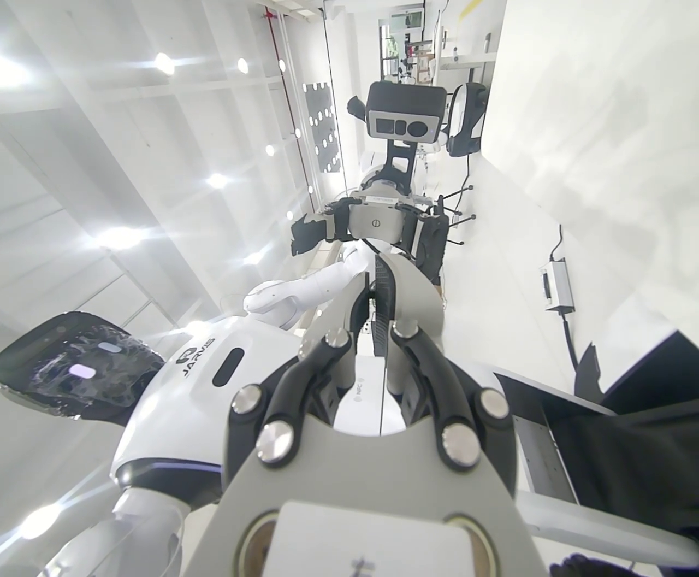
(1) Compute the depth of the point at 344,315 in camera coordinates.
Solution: 10.3 centimeters
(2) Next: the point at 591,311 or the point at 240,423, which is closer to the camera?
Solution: the point at 240,423
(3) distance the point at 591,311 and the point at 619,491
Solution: 85.7 centimeters
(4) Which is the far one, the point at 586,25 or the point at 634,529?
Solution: the point at 634,529
